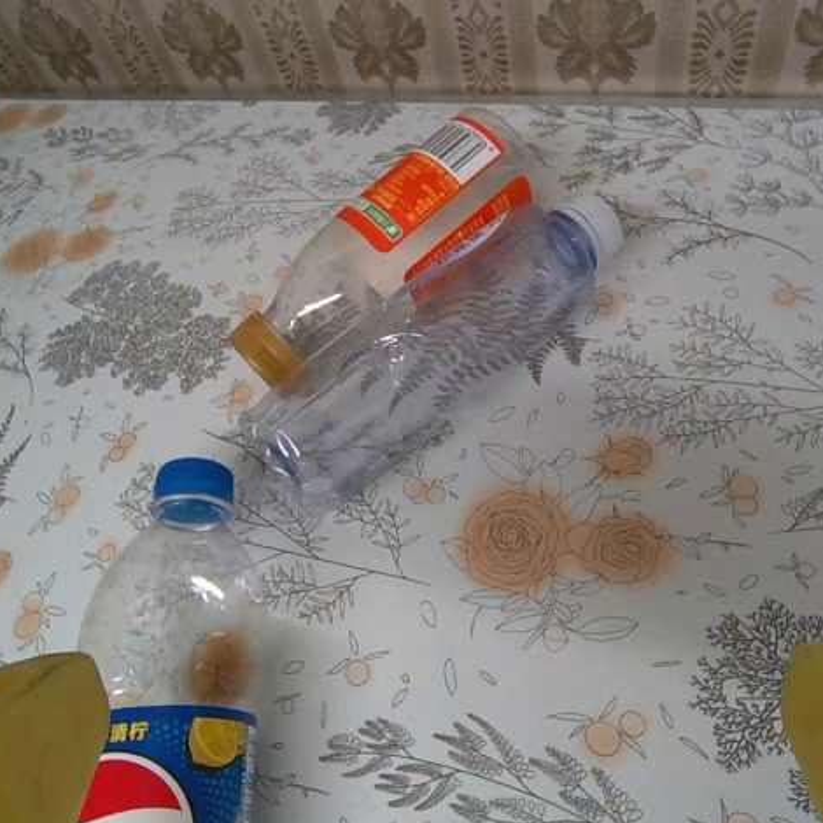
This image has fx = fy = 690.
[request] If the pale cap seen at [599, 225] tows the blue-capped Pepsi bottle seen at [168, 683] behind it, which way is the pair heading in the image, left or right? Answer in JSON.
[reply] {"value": "right"}
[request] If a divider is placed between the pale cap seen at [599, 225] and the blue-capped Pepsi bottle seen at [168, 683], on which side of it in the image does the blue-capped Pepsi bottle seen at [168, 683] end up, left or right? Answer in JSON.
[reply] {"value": "left"}
